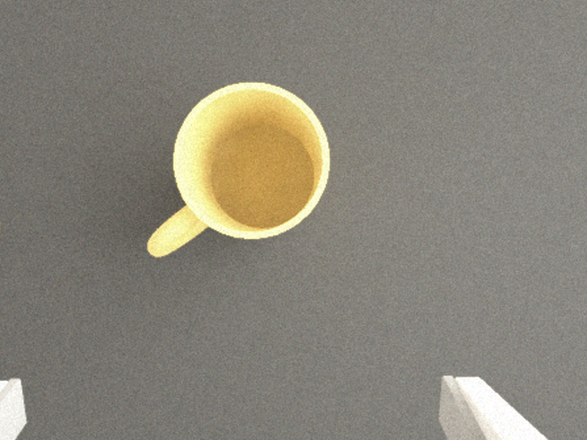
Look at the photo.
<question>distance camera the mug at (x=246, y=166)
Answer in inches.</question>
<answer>14.1 in.</answer>
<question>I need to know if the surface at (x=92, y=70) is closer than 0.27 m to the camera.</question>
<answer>No.</answer>
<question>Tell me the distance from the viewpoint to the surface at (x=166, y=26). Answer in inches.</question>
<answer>14.2 in.</answer>
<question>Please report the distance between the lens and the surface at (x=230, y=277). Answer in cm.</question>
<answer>36.1 cm.</answer>
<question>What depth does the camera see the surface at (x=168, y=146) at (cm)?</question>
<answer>36.1 cm.</answer>
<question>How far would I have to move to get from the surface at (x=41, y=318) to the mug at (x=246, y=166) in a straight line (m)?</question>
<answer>0.163 m.</answer>
